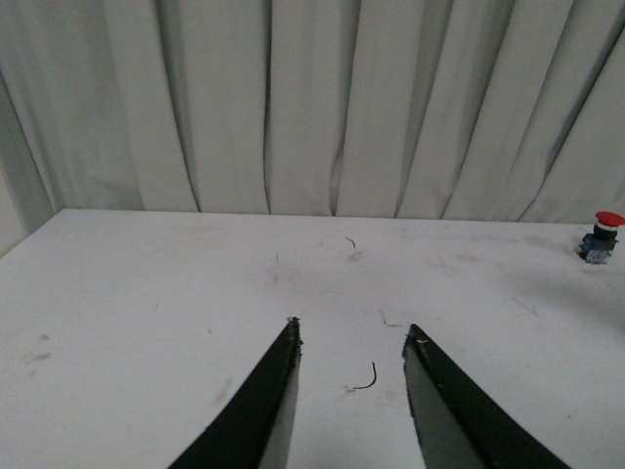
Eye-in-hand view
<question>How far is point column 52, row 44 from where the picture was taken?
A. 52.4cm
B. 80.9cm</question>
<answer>A.</answer>
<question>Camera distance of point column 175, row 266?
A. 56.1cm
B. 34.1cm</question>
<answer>A.</answer>
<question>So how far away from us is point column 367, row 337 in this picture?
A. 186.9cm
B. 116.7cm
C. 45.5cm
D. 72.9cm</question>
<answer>C.</answer>
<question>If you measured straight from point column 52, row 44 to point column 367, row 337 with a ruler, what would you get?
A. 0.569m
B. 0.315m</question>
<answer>A.</answer>
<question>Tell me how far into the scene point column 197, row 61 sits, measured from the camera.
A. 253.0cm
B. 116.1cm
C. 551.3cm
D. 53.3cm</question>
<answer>D.</answer>
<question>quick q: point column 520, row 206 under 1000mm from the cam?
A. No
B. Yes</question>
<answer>B.</answer>
